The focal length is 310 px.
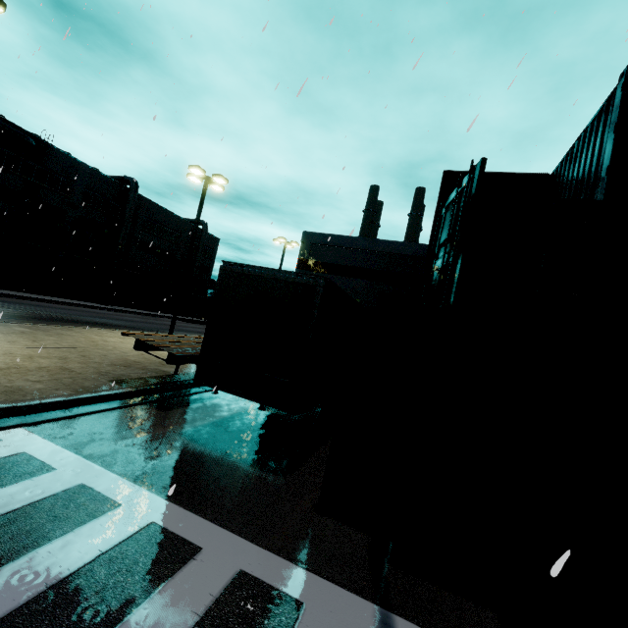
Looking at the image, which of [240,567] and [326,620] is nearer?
[326,620]

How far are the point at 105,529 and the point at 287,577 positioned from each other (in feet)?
7.67

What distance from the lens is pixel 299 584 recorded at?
3719 millimetres

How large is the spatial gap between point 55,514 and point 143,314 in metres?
40.1

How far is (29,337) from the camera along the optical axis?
1236cm

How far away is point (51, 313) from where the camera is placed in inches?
885

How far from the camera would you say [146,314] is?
40031 mm

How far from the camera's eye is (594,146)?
5.82m

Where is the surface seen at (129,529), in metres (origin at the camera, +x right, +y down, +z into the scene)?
(-2.35, 2.74, 3.99)

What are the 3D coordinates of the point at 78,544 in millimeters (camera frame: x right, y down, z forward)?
(-2710, 2642, 3605)

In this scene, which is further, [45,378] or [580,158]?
[45,378]

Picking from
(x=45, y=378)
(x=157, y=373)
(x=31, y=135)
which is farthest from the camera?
(x=31, y=135)

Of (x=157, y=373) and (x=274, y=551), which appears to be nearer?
(x=274, y=551)

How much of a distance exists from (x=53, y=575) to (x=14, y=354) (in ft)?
30.4

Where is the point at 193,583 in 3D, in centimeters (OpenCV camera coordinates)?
(-131, 294, 343)

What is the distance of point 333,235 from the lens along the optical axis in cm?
2686

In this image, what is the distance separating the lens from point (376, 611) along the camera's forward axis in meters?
3.57

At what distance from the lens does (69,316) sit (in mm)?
22984

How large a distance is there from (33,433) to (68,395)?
4.99 ft

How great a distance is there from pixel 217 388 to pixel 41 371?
220 inches

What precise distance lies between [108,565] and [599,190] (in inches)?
336

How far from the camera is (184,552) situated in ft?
12.5

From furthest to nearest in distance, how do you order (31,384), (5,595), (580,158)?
(31,384) > (580,158) > (5,595)
